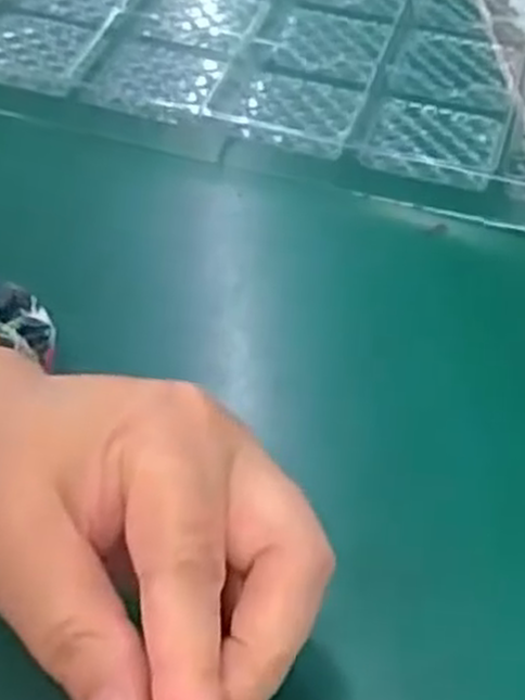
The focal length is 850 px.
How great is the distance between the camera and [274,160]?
0.405 metres

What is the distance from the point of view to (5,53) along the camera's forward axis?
0.451 m

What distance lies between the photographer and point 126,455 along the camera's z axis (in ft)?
0.662

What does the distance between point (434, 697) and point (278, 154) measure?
0.243m

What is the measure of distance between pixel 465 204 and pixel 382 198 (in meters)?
0.039

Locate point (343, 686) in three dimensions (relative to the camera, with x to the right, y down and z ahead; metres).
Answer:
(0.028, 0.112, 0.299)

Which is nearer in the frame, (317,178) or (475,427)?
(475,427)

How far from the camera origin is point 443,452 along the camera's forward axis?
0.343m

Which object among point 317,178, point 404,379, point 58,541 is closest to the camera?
point 58,541

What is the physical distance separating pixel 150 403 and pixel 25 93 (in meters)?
0.276

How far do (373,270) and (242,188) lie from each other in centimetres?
7.6

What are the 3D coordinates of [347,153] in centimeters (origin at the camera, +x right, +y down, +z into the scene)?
(4.0, -9.2, 39.0)

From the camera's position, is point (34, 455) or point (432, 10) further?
point (432, 10)

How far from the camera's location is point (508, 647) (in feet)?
0.957

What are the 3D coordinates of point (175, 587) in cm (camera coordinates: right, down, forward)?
(-1.7, 4.8, 18.7)

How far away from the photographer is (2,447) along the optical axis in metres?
0.216

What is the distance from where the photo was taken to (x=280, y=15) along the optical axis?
464mm

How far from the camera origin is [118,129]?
41.8 centimetres

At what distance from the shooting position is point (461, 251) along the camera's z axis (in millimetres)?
374

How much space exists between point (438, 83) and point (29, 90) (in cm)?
20.4

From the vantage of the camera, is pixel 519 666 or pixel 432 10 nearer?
pixel 519 666

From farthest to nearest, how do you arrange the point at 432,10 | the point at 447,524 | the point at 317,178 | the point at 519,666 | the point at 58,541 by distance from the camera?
the point at 432,10 → the point at 317,178 → the point at 447,524 → the point at 519,666 → the point at 58,541

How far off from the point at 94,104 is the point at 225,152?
0.224 ft
